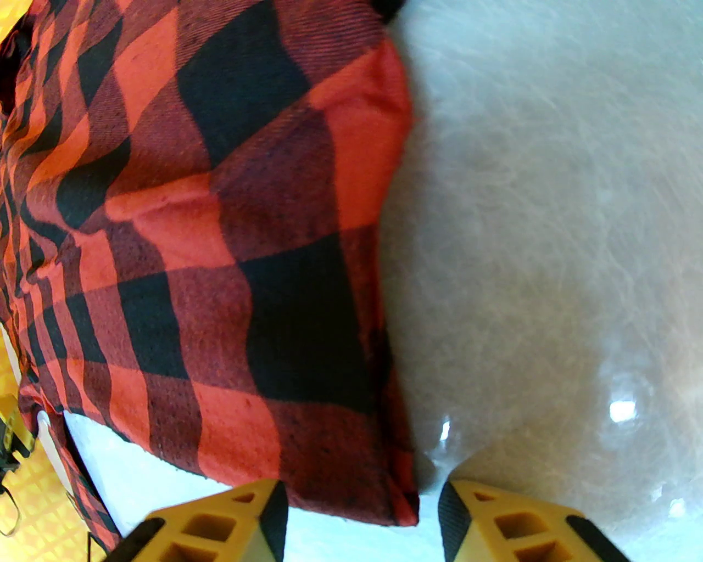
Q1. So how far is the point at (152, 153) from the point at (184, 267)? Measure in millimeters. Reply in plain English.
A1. The actual distance between the point at (152, 153) and the point at (184, 267) is close to 44 millimeters.

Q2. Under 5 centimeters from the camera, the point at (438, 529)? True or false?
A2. false

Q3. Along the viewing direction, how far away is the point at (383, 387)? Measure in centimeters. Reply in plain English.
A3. From the lens, the point at (383, 387) is about 8.9 centimeters away.

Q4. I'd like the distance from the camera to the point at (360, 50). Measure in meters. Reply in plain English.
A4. The camera is separated from the point at (360, 50) by 0.070 meters.

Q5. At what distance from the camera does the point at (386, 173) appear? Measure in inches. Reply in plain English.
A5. The depth of the point at (386, 173) is 3.1 inches.

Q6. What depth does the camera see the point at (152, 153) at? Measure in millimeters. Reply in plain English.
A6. Relative to the camera, the point at (152, 153) sits at a depth of 107 millimeters.

